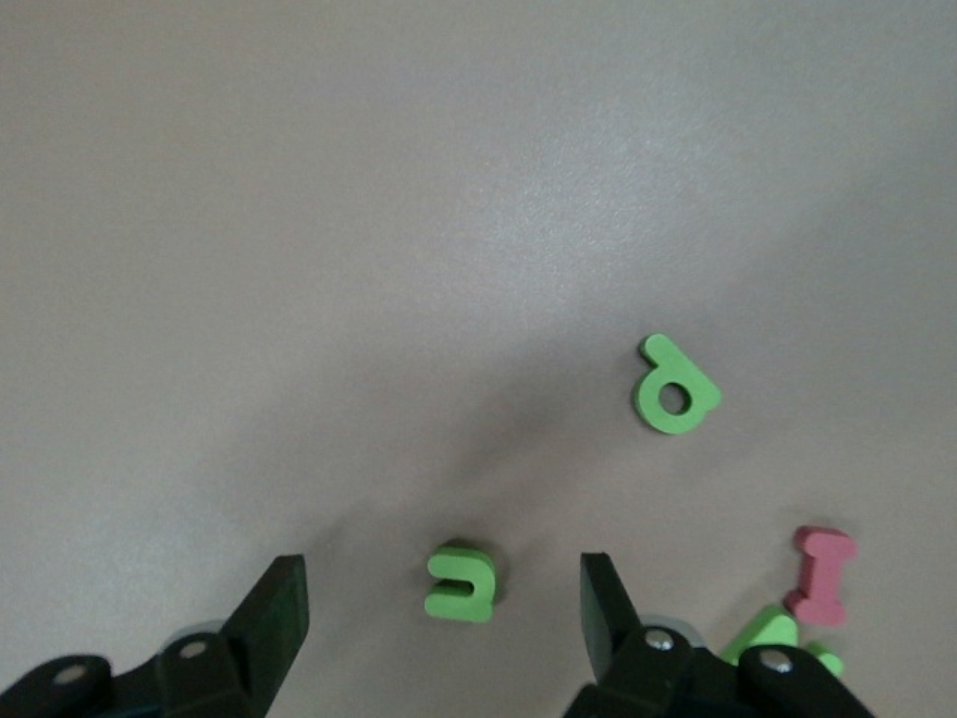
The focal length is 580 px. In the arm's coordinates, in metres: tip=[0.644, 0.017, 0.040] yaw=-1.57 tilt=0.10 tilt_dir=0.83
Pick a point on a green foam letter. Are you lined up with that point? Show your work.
Green foam letter: pixel (459, 582)
Where the gripper would land: (459, 522)
Gap right in the image ≈ -0.001 m
Gap up in the image ≈ -0.023 m
Image right, in the arm's axes = (cos(yaw), sin(yaw)) = (cos(-1.57), sin(-1.57)) = (0.001, -1.000)
Image up, in the arm's axes = (-sin(yaw), cos(yaw)) = (1.000, 0.001)
Move = gap right × image right + gap up × image up = -0.001 × (0.001, -1.000) + (-0.023) × (1.000, 0.001) = (-0.023, 0.001) m
Goal = tip + move = (0.644, 0.017) + (-0.023, 0.001) = (0.621, 0.018) m
Distance to move = √((-0.023)² + 0.001²) = 0.023 m
Lined up (within 0.02 m)? 0.023 ≥ 0.02, so no
